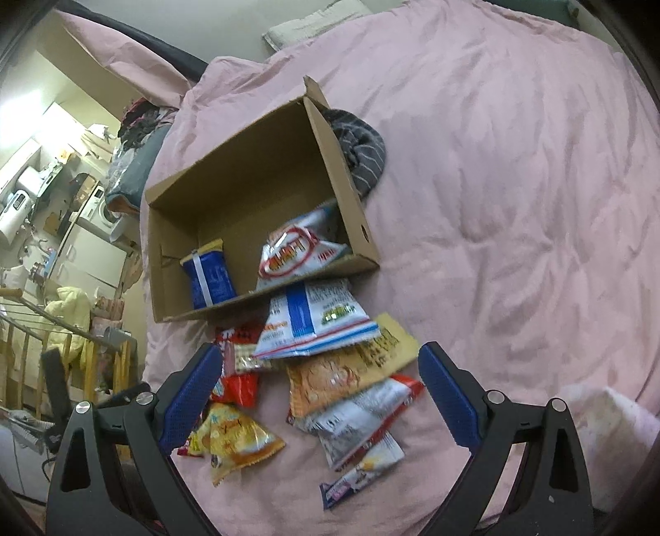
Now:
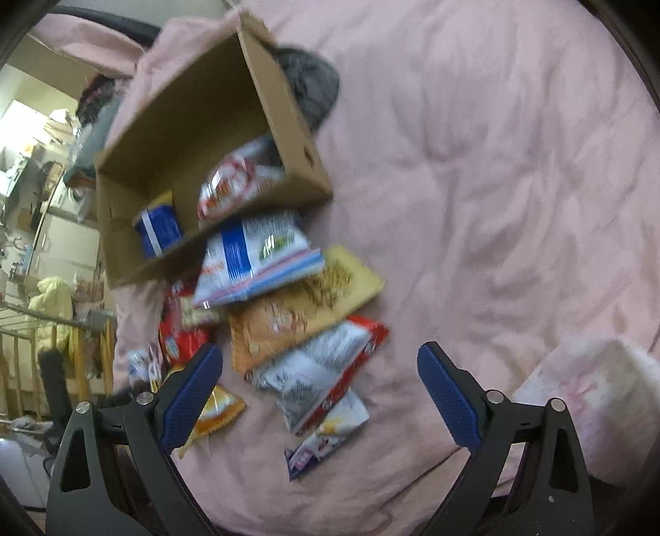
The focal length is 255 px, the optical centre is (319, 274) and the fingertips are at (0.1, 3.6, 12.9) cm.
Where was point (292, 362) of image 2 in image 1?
[343, 409]
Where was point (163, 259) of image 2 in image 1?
[219, 307]
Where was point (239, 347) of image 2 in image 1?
[296, 394]
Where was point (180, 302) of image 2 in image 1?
[233, 349]
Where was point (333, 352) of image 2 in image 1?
[379, 403]
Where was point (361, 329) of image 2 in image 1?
[402, 385]
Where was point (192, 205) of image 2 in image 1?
[247, 259]
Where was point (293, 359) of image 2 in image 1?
[344, 407]
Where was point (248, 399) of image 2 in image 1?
[288, 439]
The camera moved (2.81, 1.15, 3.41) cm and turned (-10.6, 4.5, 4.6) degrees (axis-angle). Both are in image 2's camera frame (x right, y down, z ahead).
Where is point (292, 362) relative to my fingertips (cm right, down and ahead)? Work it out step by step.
Match in image 1: (343, 409)
Lens distortion: too large to triangulate
Depth by eye ≈ 15.3 cm
Right of the camera ≈ -1.7 cm
Down from the camera ≈ 5.5 cm
From the fingertips = (right, down, depth) − fingertips = (-1.7, 5.5, 15.3) − (0.1, 3.6, 12.9) = (-1.8, 1.9, 2.4) cm
Between the fingers? no
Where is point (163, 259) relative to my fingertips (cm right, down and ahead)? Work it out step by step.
Match in image 1: (219, 307)
Lens distortion: too large to triangulate
Depth by eye ≈ 20.7 cm
Right of the camera ≈ -14.6 cm
Down from the camera ≈ -1.4 cm
From the fingertips = (right, down, depth) − fingertips = (-14.6, -1.4, 20.7) − (0.1, 3.6, 12.9) = (-14.7, -5.0, 7.8) cm
Between the fingers? no
